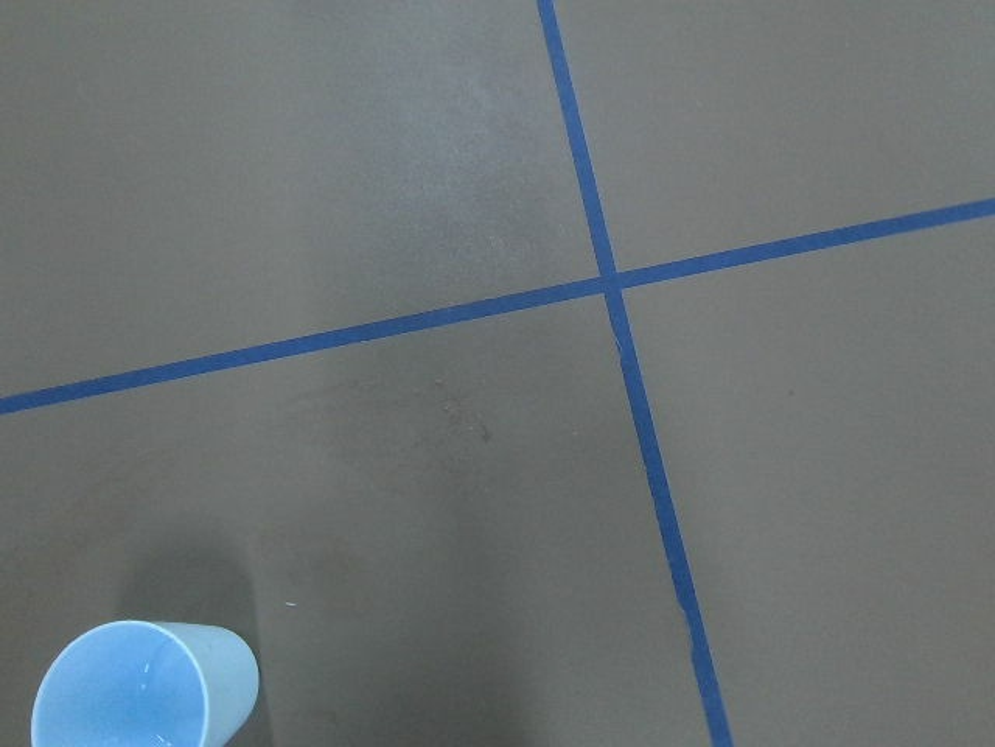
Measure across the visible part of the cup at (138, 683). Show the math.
Actual size ≈ 9.7 cm
Endpoints: (41, 683), (257, 683)
Apparent size = 257 - 41 = 216 px
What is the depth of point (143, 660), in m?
0.366
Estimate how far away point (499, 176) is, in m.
0.438
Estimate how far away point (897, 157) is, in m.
0.426
